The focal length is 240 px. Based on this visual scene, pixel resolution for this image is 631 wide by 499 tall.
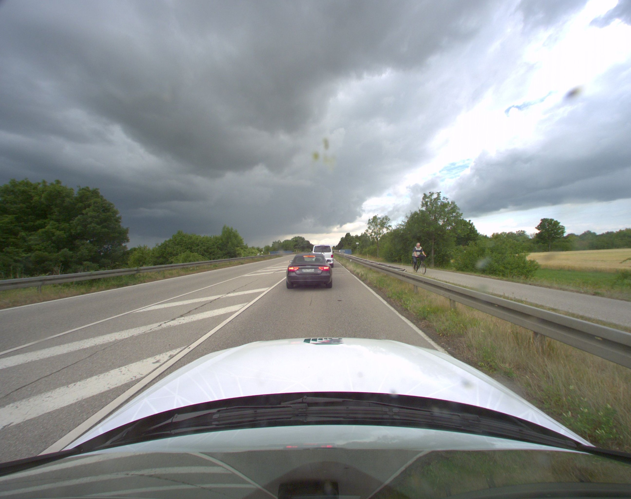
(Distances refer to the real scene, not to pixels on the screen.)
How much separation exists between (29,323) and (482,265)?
60.4 ft

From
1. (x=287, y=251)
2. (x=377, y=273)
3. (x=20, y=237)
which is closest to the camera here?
(x=377, y=273)

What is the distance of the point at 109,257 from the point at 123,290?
52.9 ft

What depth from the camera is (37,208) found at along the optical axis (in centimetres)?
1992

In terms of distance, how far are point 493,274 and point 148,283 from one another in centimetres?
1832

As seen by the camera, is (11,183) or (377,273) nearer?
(377,273)

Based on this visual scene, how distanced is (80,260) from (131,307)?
18996 millimetres

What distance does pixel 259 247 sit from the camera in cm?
4996

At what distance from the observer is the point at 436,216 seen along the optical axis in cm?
1841

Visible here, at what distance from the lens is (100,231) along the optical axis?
20.0 meters

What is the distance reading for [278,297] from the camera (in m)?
7.82

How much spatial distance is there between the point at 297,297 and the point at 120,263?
24912 mm

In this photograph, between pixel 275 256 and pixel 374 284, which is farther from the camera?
pixel 275 256

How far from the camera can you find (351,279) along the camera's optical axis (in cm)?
1210

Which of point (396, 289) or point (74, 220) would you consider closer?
point (396, 289)

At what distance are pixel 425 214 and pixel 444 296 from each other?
14247 mm

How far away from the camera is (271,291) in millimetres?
8848

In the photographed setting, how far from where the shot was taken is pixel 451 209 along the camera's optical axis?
17.7 metres

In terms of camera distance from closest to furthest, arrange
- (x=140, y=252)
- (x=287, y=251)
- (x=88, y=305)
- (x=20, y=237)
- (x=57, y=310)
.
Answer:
1. (x=57, y=310)
2. (x=88, y=305)
3. (x=20, y=237)
4. (x=140, y=252)
5. (x=287, y=251)

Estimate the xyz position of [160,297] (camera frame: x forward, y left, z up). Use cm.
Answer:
(809, 545, -166)

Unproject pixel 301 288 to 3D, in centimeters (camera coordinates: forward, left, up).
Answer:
(933, 72, -159)

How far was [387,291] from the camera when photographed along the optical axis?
7.66 meters

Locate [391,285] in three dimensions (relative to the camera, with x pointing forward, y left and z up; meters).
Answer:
(8.42, -2.54, -1.30)
